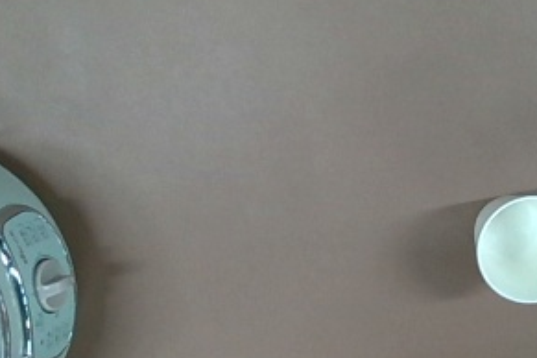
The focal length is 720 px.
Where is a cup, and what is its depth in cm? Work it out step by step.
Pixel: (528, 237)
Edges: (531, 196), (531, 303)
Size in pixels = 303 - 196 = 107 px
Real size ~ 7.5 cm
Distance from the camera = focal length * real size / size in pixels = 720 * 7.5 / 107 = 50.5 cm
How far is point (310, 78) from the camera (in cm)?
56.8
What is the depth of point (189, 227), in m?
0.600
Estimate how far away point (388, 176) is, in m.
0.580
